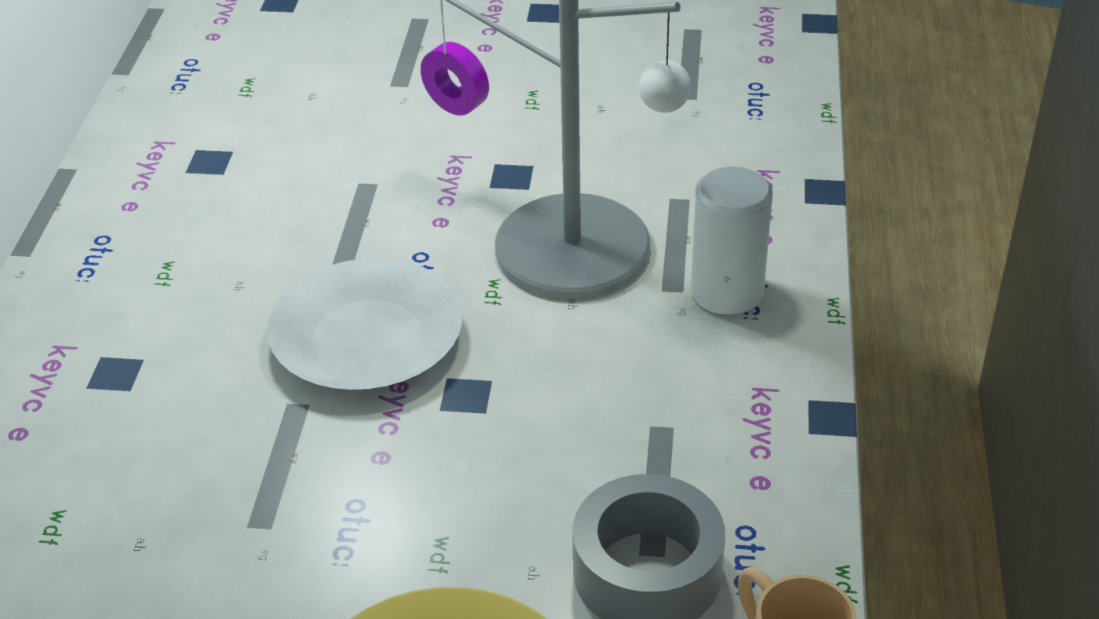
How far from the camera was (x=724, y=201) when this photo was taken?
1353mm

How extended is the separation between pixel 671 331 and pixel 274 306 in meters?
0.35

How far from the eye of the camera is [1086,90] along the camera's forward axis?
1.99 m

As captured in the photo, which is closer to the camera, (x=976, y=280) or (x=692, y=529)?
(x=692, y=529)

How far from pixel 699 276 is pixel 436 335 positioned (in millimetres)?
237

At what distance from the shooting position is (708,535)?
46.33 inches

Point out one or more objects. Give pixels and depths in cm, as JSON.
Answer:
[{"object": "plate", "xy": [364, 324], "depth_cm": 142.3}]

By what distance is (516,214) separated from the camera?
1519mm

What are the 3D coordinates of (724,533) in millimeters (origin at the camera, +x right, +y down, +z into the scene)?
(129, 165, 1178)

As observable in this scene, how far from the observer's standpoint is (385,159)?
161.4cm

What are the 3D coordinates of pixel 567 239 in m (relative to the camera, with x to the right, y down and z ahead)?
(0.017, -0.065, 1.482)

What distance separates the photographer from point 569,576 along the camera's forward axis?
3.976 ft

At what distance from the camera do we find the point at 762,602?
1.09m

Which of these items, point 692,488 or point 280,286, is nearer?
point 692,488

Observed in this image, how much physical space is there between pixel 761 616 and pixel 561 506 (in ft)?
0.76

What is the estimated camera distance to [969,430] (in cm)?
257.8

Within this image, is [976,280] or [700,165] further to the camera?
[976,280]

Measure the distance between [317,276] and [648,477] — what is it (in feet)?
1.31
